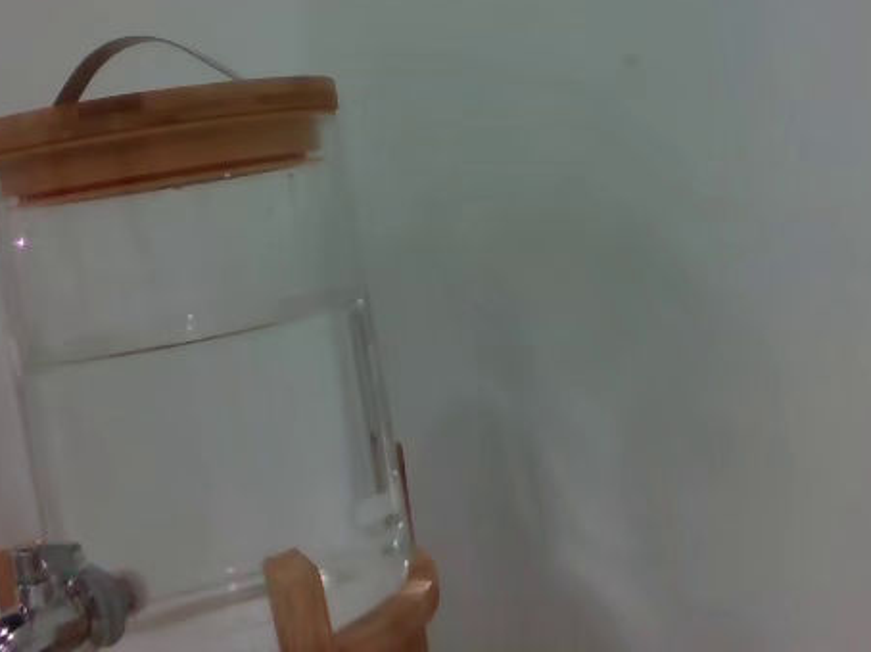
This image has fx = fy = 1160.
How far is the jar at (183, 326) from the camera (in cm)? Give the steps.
Actual span ≈ 20.0 cm
Opposite edges: (144, 93), (229, 600)
Span in pixels = √((229 - 144)² + (600 - 93)²) = 514 px
Depth = focal length · actual span / span in pixels = 1160 · 20.0 / 514 = 45.1 cm
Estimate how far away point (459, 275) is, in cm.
61.5
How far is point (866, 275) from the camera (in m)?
0.466
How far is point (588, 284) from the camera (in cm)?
55.9
